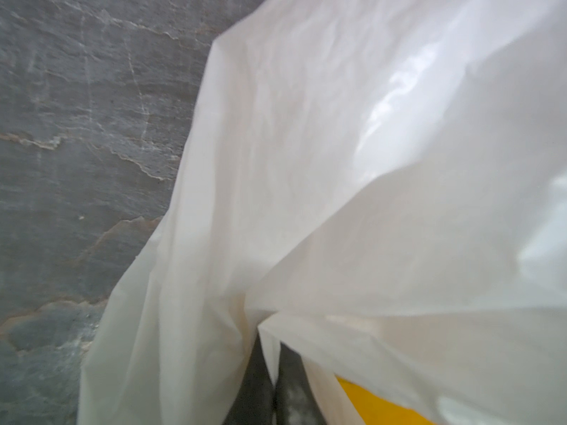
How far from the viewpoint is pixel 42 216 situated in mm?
88

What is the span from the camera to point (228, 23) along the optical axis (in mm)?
116

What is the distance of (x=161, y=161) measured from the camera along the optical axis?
0.103 metres

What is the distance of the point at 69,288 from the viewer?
0.090 metres

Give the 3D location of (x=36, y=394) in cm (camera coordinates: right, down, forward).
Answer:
(-9.0, 6.2, 8.6)

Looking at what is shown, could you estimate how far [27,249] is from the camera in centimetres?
8.6

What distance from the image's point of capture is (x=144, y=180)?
101 millimetres

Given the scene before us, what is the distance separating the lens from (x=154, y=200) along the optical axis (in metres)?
0.102

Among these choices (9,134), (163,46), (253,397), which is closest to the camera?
(253,397)

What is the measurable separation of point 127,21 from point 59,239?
92 mm

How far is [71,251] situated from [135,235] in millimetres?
23

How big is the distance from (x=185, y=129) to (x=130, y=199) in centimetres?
3.8

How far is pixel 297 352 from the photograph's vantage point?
2.96 inches

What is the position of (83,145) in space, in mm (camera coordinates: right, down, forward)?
(-82, -26, 93)

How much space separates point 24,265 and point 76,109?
5.9 cm

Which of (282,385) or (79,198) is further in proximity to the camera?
(79,198)

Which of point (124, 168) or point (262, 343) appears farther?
point (124, 168)

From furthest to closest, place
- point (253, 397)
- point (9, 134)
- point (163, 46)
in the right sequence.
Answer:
point (163, 46) → point (9, 134) → point (253, 397)

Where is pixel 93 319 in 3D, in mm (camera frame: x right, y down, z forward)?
(-76, 39, 93)

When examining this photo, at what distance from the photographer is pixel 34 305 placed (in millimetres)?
87

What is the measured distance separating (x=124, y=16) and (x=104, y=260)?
0.100m

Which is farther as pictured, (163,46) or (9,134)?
(163,46)

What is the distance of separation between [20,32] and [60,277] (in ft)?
0.301
